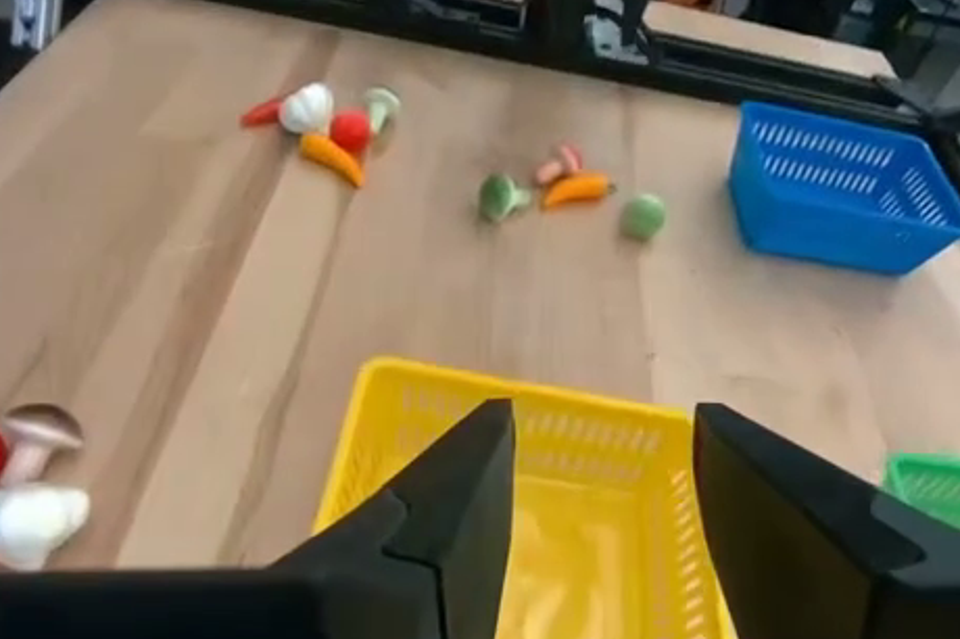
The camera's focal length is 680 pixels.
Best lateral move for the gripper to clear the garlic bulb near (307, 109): right.
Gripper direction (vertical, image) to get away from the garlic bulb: down.
